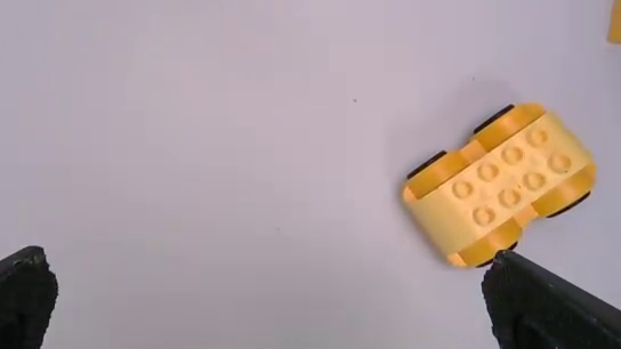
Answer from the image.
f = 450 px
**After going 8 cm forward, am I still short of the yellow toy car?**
Yes

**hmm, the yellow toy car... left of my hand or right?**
Right

